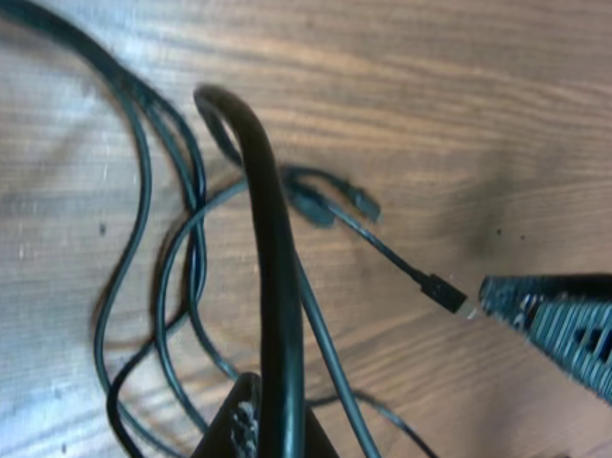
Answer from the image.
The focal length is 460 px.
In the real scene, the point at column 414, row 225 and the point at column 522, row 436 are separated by 27.1 cm, point to point.
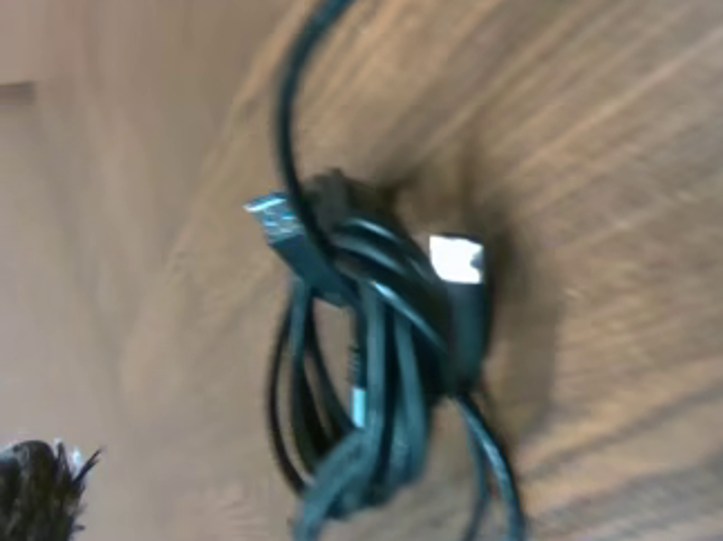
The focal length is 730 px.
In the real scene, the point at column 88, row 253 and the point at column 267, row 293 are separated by 62.8 cm, point to point.
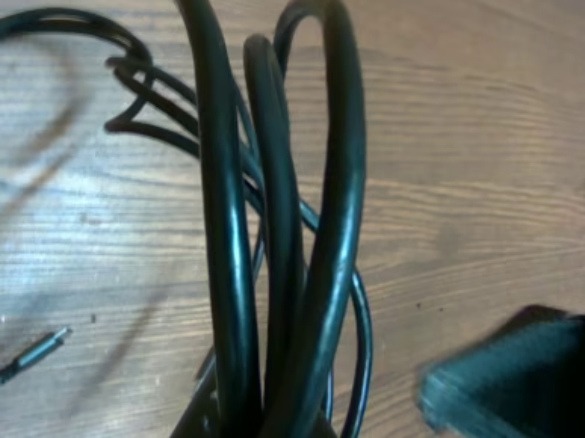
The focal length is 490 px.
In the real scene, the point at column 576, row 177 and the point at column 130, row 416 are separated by 59.5 cm, point to point.
